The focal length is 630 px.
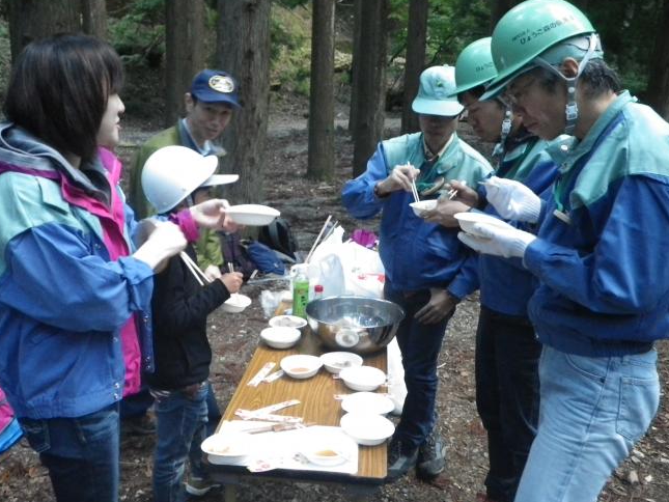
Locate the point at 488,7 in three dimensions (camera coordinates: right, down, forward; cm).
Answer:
(356, -565, 1450)

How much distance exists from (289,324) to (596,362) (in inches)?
67.4

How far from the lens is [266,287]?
5781 mm

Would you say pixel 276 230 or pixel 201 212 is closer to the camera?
pixel 201 212

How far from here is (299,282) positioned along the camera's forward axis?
3621mm

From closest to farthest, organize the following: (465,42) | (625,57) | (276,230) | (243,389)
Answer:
(243,389)
(276,230)
(625,57)
(465,42)

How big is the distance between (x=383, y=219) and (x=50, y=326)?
1853 millimetres

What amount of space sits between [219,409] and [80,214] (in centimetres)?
204

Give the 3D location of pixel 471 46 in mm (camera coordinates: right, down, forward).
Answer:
(583, -875, 2669)

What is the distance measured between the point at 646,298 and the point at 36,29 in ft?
20.4

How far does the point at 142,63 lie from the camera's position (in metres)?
19.6

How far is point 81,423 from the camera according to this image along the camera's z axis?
5.91 feet

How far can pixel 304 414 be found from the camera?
2458 millimetres

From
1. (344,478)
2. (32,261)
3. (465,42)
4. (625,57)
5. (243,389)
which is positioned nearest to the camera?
(32,261)

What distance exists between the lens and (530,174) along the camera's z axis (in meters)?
2.53

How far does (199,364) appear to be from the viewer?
257cm

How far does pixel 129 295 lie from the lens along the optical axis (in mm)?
1752

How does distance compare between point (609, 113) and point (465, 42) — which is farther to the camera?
point (465, 42)

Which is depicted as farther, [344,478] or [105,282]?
[344,478]

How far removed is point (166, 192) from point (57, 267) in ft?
2.53

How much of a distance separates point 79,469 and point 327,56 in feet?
28.9

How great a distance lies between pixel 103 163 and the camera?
1946mm

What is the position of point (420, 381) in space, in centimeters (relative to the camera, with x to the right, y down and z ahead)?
(43, 65, 317)
